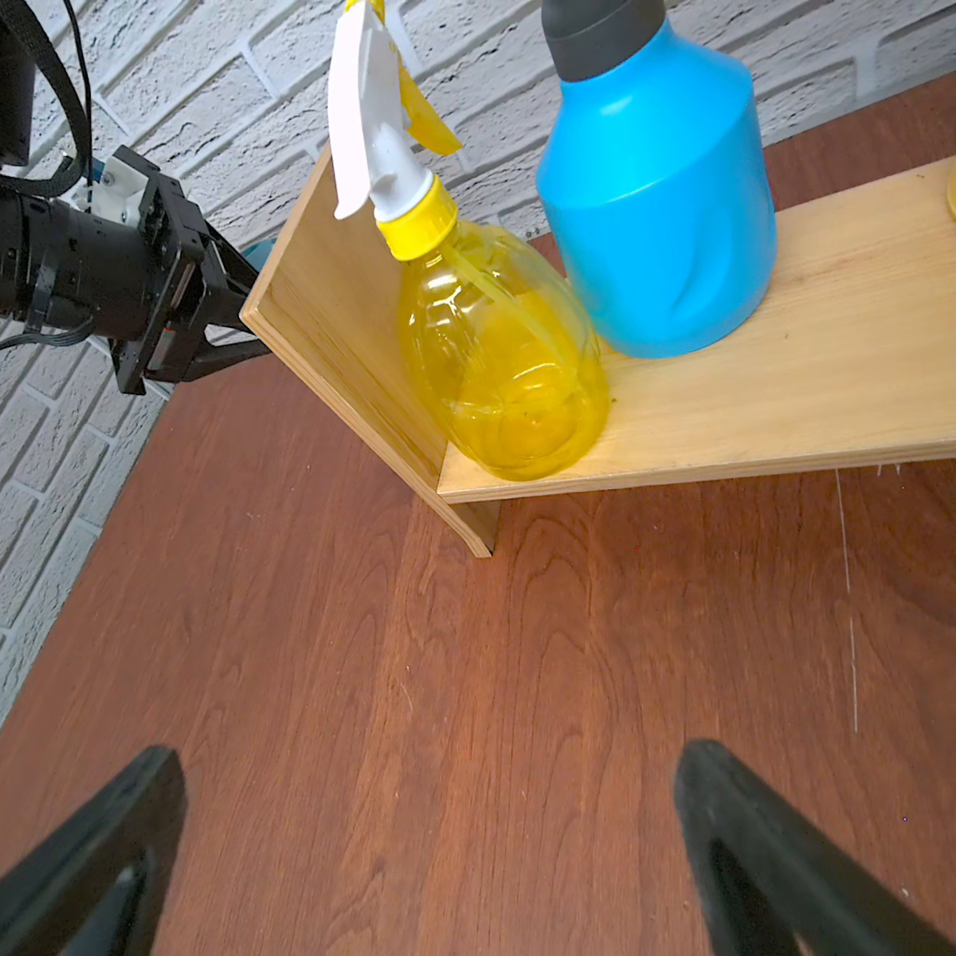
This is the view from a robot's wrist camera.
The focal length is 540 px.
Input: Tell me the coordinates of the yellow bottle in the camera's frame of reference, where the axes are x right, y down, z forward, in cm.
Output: 3.1, -4.8, 24.1
